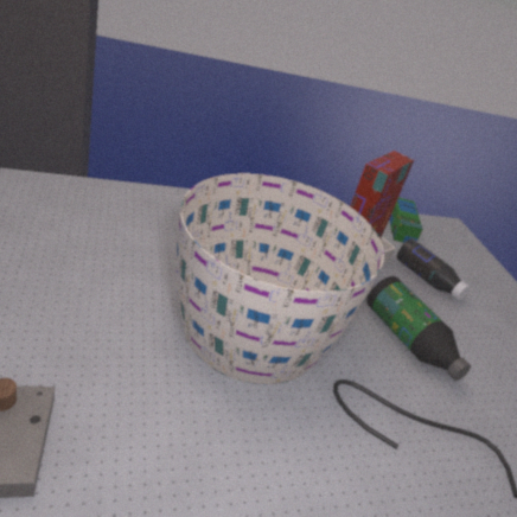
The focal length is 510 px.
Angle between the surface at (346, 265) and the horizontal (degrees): 82
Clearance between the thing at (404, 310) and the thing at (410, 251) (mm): 101
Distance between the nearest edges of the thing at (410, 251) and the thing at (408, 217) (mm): 48
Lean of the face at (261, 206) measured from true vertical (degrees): 5
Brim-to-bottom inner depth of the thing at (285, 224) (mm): 166
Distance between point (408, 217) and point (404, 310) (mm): 325
